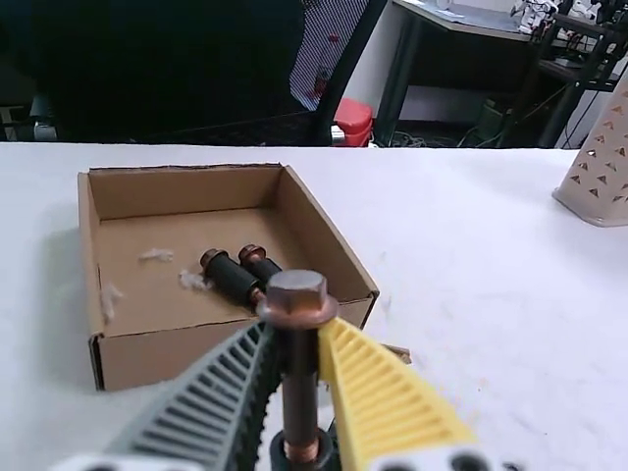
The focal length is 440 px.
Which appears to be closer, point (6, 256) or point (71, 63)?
point (6, 256)

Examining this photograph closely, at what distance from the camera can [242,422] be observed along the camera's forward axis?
0.288 feet

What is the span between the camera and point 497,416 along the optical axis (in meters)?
0.256

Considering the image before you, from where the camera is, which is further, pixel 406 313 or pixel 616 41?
pixel 616 41

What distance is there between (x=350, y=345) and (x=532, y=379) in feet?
0.739

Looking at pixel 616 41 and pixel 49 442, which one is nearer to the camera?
pixel 49 442

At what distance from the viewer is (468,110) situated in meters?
2.456

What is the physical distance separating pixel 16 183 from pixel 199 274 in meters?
0.196

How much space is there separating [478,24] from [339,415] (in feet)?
6.440

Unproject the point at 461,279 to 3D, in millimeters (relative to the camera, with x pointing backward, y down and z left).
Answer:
(-352, 33, -117)

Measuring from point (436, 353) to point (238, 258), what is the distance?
6.03 inches

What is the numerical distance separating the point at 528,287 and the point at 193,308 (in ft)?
0.847

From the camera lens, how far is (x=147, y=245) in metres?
0.328

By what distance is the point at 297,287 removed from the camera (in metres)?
0.115

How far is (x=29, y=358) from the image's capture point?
245 mm

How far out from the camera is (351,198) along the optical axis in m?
0.429

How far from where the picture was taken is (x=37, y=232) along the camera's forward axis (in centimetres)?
32.9

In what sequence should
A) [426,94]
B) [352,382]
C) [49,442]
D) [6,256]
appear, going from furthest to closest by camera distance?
[426,94] → [6,256] → [49,442] → [352,382]

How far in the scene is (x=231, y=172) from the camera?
1.199ft

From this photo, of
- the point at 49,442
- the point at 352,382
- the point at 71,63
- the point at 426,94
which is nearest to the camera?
the point at 352,382

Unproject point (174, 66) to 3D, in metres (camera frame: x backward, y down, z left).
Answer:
(-0.631, -0.242, 0.199)

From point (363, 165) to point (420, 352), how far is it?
0.259 metres

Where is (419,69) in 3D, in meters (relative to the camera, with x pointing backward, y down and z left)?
(-2.241, -0.847, -0.531)
